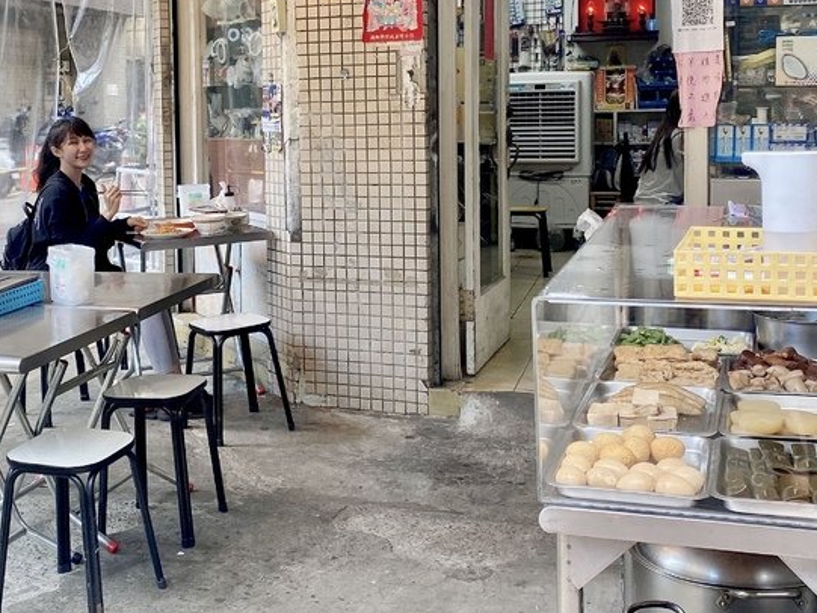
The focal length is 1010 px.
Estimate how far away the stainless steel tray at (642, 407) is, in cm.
252.3
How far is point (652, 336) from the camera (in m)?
3.150
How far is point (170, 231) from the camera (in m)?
5.141
